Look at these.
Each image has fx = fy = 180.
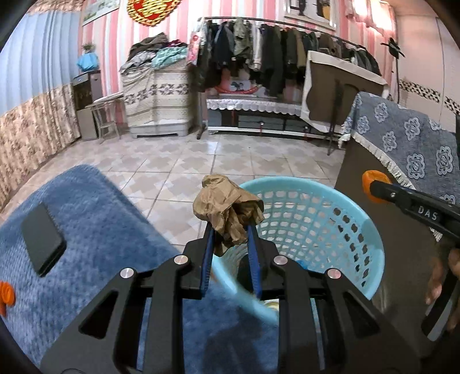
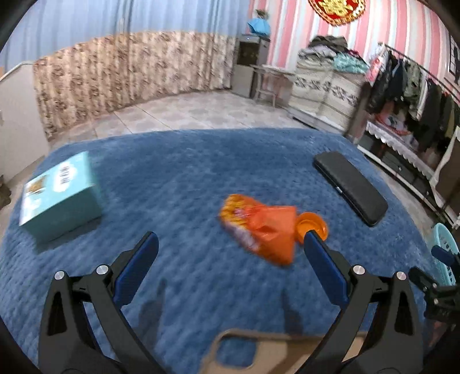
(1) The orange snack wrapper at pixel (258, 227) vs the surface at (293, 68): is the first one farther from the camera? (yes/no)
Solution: no
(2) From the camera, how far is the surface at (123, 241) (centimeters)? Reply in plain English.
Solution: 14.7 cm.
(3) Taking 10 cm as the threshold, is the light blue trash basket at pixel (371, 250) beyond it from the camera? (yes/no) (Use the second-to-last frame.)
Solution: yes
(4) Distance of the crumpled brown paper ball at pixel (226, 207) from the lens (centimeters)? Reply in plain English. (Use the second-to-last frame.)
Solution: I'd estimate 11.0 cm.
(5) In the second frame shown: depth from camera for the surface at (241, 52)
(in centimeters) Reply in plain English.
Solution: Close to 218.0 cm.
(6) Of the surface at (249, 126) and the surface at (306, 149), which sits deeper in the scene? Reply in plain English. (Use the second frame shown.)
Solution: Looks like the surface at (249, 126).
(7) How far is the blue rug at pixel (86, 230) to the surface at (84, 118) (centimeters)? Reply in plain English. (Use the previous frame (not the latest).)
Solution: The distance is about 273.5 cm.
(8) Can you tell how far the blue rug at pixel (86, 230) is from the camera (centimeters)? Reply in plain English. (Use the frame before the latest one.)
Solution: Roughly 18.5 cm.
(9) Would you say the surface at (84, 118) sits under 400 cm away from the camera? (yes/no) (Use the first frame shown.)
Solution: yes
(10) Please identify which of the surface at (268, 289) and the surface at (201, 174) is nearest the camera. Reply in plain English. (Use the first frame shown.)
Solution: It's the surface at (268, 289).
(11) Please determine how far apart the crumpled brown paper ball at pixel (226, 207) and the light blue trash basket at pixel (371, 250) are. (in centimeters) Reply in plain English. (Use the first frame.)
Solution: Looks like 24.1 cm.
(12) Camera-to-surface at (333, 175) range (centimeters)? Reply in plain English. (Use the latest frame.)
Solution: 25.0 cm or so.
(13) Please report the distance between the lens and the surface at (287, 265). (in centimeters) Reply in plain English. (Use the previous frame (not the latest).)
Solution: Maybe 6.9 cm.
